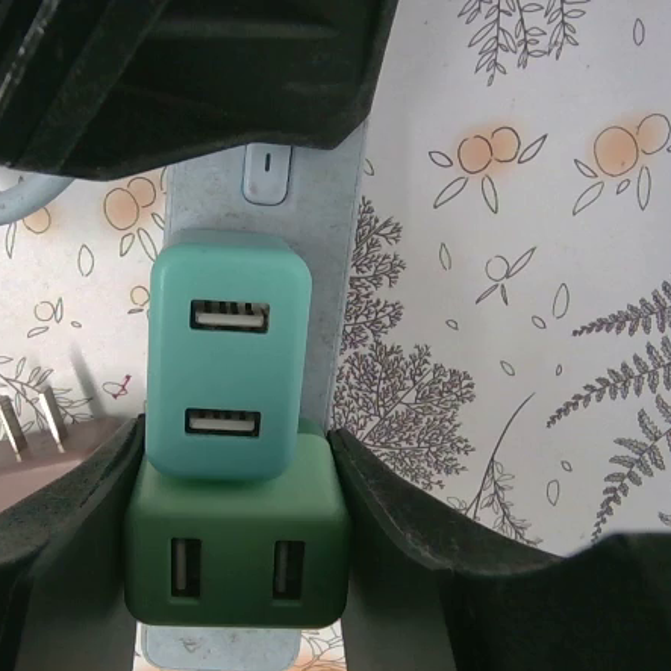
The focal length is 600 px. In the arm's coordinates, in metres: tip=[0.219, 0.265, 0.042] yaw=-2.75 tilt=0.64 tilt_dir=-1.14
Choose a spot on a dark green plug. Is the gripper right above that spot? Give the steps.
Dark green plug: at (223, 553)
Spot straight below the gripper: (241, 437)
Error right in the image ≈ -0.001 m
Error up in the image ≈ -0.002 m
Image right, in the arm's axes = (cos(yaw), sin(yaw)) = (cos(-2.75), sin(-2.75)) = (-0.924, -0.382)
Image up, in the arm's axes = (-sin(yaw), cos(yaw)) = (0.382, -0.924)
Move = error right · image right + error up · image up = -0.001 · (-0.924, -0.382) + (-0.002) · (0.382, -0.924) = (0.000, 0.002) m
Target = tip + move = (0.219, 0.265) + (0.000, 0.002) = (0.219, 0.267) m
Length of the move = √(0.000² + 0.002²) = 0.002 m
Lined up (within 0.02 m)? 0.002 < 0.02, so yes
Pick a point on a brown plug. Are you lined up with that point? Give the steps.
Brown plug: at (21, 465)
Spot straight below the gripper: (241, 437)
Error right in the image ≈ -0.060 m
Error up in the image ≈ -0.013 m
Image right, in the arm's axes = (cos(yaw), sin(yaw)) = (cos(-2.75), sin(-2.75)) = (-0.924, -0.382)
Image up, in the arm's axes = (-sin(yaw), cos(yaw)) = (0.382, -0.924)
Move = error right · image right + error up · image up = -0.060 · (-0.924, -0.382) + (-0.013) · (0.382, -0.924) = (0.050, 0.035) m
Target = tip + move = (0.219, 0.265) + (0.050, 0.035) = (0.269, 0.300) m
Length of the move = √(0.050² + 0.035²) = 0.061 m
Lined up (within 0.02 m)? 0.061 ≥ 0.02, so no
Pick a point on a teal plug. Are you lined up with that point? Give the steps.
Teal plug: at (230, 291)
Spot straight below the gripper: (241, 437)
Error right in the image ≈ 0.001 m
Error up in the image ≈ 0.042 m
Image right, in the arm's axes = (cos(yaw), sin(yaw)) = (cos(-2.75), sin(-2.75)) = (-0.924, -0.382)
Image up, in the arm's axes = (-sin(yaw), cos(yaw)) = (0.382, -0.924)
Move = error right · image right + error up · image up = 0.001 · (-0.924, -0.382) + 0.042 · (0.382, -0.924) = (0.015, -0.039) m
Target = tip + move = (0.219, 0.265) + (0.015, -0.039) = (0.234, 0.226) m
Length of the move = √(0.015² + (-0.039)²) = 0.042 m
Lined up (within 0.02 m)? 0.042 ≥ 0.02, so no
